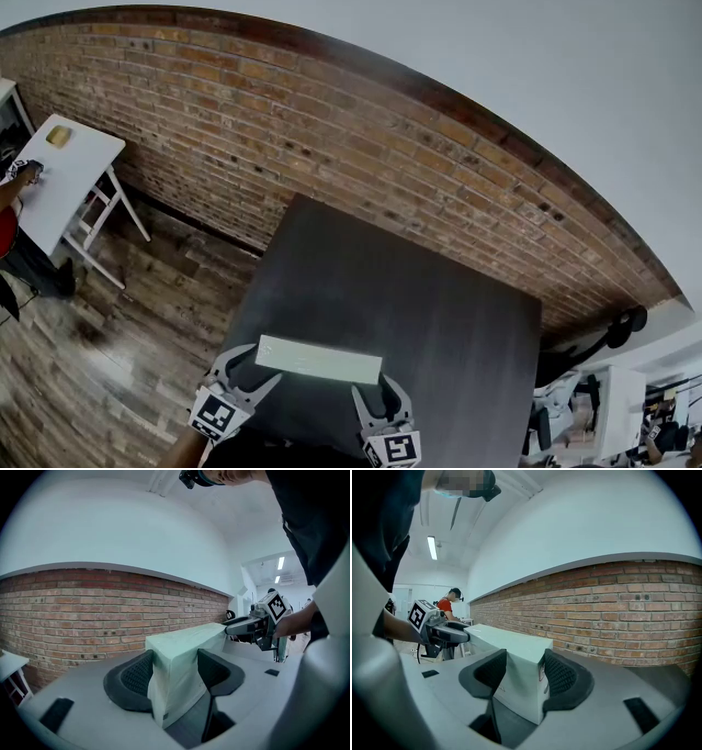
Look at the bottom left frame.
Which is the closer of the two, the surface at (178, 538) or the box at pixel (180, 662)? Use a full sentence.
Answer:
Looking at the surface at (178, 538) and the box at pixel (180, 662), the camera sits closer to the box at pixel (180, 662).
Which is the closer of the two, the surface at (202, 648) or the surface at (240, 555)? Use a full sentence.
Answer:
Looking at the surface at (202, 648) and the surface at (240, 555), the camera sits closer to the surface at (202, 648).
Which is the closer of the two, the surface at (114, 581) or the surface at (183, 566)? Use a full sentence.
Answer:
Looking at the surface at (114, 581) and the surface at (183, 566), the camera sits closer to the surface at (114, 581).
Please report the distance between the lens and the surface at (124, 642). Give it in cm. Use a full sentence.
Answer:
The range from the camera to the surface at (124, 642) is 55.1 centimeters.
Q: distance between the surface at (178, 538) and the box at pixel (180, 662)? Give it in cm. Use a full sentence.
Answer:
The box at pixel (180, 662) lies at a distance from the surface at (178, 538) of about 101.7 centimeters.
